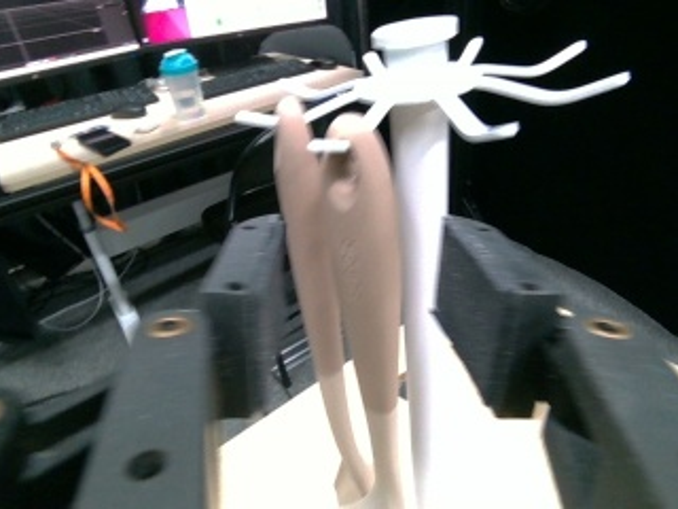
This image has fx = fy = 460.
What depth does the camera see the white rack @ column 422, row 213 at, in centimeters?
I'd estimate 16.9 centimeters.
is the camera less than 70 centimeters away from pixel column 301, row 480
yes
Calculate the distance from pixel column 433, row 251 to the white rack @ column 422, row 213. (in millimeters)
That's roughly 18 millimeters.
